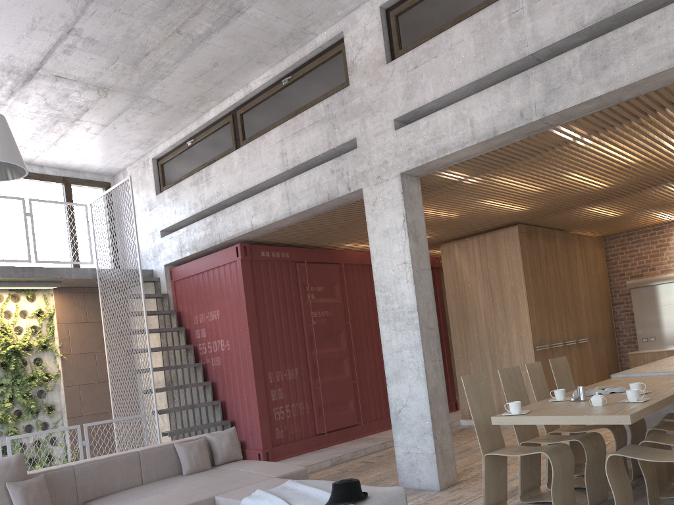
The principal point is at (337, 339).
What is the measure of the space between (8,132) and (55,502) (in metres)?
3.03

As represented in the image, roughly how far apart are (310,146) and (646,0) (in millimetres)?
3623

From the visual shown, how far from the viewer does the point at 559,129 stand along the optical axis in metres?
5.16

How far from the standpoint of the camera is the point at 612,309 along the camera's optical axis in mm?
11825

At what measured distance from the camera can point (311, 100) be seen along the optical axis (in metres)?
6.86

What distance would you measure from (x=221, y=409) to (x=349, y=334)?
7.84 ft

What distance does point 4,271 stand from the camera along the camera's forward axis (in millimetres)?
7932

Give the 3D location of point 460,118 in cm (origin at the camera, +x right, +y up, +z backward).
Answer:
(115, 206, -536)

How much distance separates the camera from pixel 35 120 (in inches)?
307

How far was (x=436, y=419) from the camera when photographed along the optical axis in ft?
19.3

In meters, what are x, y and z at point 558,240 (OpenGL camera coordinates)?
(3.95, 1.77, -10.29)

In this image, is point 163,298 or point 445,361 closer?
point 163,298

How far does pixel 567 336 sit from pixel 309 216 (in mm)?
5465

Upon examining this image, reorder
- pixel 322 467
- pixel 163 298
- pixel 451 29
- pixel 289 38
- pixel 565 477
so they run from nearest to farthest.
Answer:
1. pixel 565 477
2. pixel 451 29
3. pixel 289 38
4. pixel 322 467
5. pixel 163 298

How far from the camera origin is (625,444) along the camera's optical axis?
5.21 metres

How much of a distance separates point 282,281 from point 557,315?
4.83 meters

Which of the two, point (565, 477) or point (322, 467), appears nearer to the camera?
point (565, 477)

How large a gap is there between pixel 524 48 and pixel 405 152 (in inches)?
55.7

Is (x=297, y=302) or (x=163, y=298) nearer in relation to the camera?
(x=297, y=302)

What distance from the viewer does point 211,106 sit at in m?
8.03

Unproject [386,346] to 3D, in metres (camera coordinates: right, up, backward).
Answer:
(0.53, -0.07, -6.16)

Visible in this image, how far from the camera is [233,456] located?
6.19m

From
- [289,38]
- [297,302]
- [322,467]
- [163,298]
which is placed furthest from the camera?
[163,298]
